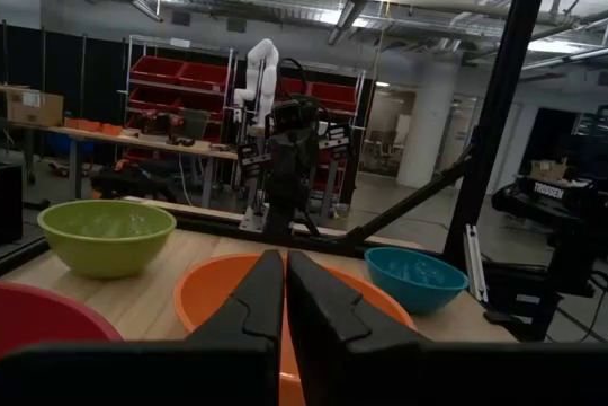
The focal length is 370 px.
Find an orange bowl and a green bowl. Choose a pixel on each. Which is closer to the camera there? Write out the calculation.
Orange bowl: at (208, 282), depth ≈ 41.1 cm
Green bowl: at (99, 247), depth ≈ 47.0 cm
Depths: 41.1 < 47.0
Closer: orange bowl
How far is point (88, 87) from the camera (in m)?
3.712
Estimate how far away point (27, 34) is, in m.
3.674
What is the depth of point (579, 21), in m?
3.812
